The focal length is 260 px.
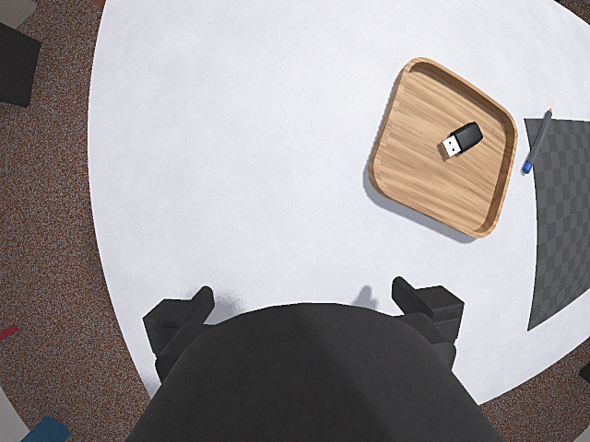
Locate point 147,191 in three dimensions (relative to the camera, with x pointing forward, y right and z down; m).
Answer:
(0.169, -0.108, -0.022)

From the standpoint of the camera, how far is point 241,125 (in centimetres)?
16.3

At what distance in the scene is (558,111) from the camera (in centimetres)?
15.3

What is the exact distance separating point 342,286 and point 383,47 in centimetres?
17.8

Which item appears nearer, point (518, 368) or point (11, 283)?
point (518, 368)

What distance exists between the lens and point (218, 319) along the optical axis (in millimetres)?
179

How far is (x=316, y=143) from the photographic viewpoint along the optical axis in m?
0.16

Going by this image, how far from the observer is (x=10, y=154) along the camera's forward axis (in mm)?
893

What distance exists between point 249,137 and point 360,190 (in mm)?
82

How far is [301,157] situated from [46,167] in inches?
60.18

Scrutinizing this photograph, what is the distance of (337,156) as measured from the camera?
0.17 metres

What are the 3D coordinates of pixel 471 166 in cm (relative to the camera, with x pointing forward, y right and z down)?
(16.0, 13.2, -4.1)

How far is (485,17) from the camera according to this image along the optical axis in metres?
0.14

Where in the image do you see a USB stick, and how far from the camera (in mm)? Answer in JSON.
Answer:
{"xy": [462, 139], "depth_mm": 149}

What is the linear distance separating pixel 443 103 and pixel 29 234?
1845mm

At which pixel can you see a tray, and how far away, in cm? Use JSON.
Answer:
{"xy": [423, 157], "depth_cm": 16.0}

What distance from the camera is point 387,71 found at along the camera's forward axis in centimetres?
15.6

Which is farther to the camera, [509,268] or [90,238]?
[90,238]

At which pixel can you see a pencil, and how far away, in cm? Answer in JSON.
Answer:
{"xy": [537, 143], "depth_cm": 15.2}

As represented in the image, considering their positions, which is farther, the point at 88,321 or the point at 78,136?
the point at 88,321
